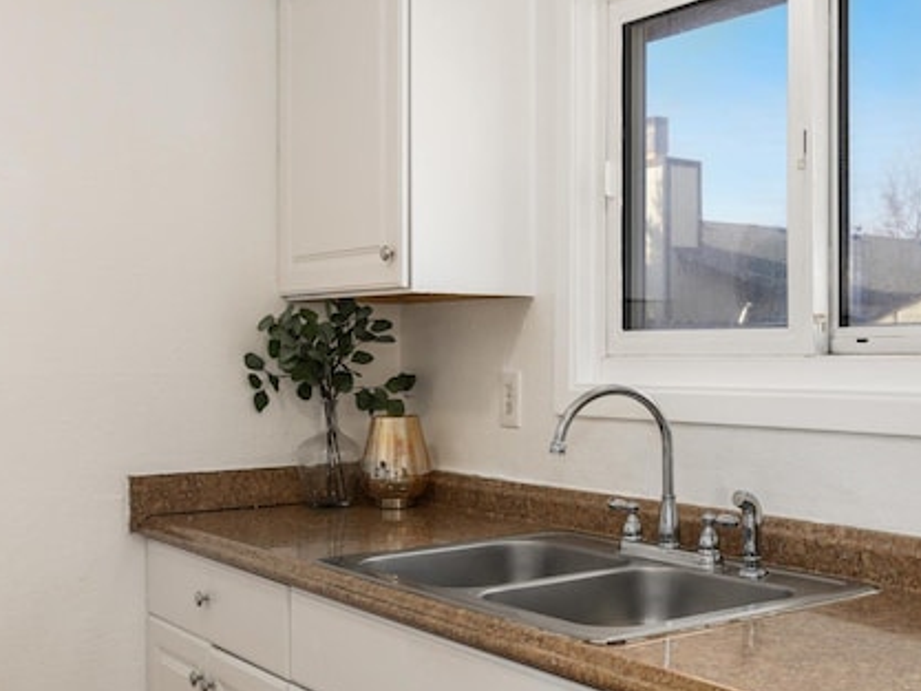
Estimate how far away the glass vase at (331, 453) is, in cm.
287.7
